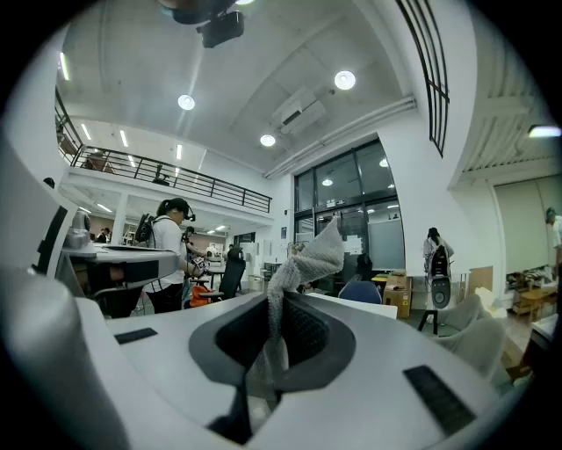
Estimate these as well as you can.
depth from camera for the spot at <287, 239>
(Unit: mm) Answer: It's roughly 4891 millimetres from the lens.
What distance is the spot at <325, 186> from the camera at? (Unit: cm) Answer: The spot at <325, 186> sits about 448 centimetres away.
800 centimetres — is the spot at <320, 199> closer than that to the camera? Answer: yes
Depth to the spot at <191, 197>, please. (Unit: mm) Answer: Approximately 3633 millimetres.
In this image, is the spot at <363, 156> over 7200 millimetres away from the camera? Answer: no
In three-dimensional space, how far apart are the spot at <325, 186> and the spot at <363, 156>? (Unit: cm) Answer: Around 164 centimetres.
